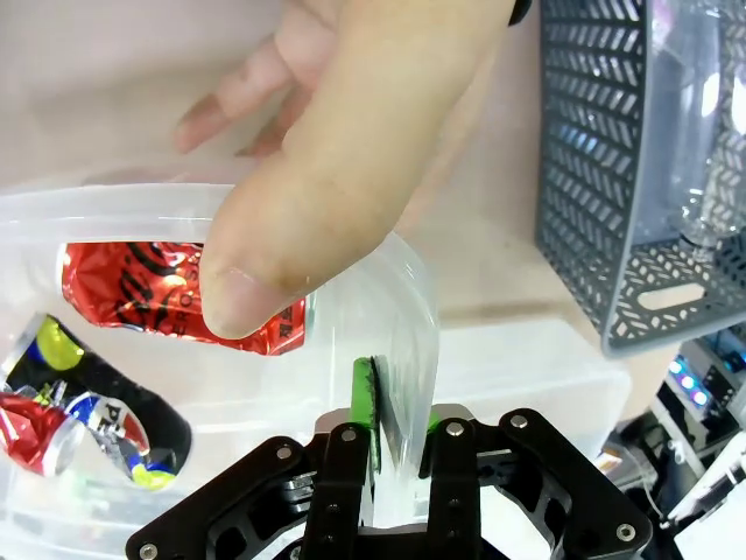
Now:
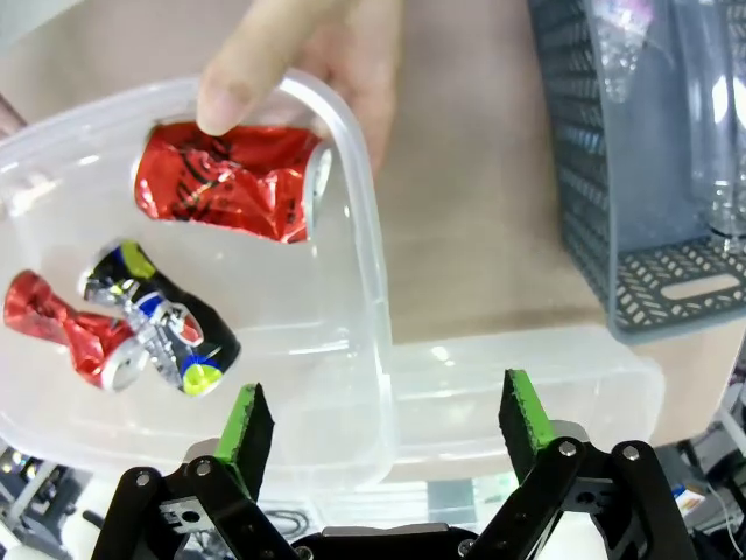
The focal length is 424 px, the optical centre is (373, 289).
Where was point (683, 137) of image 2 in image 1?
[666, 142]
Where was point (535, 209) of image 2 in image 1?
[514, 204]
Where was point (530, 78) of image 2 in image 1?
[529, 66]
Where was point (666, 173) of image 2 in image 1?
[644, 176]
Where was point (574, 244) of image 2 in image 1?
[554, 245]
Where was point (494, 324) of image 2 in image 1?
[458, 319]
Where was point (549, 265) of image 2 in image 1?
[520, 261]
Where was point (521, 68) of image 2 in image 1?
[521, 53]
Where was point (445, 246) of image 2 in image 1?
[416, 239]
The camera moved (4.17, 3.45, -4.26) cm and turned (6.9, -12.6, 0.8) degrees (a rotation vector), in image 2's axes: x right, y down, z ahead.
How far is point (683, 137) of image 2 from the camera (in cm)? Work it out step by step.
Match in image 1: (666, 142)
Lens distortion: too large to triangulate
Estimated depth ≈ 29.0 cm
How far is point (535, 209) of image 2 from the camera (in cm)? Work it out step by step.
Match in image 1: (514, 204)
Lens distortion: too large to triangulate
Estimated depth ≈ 33.4 cm
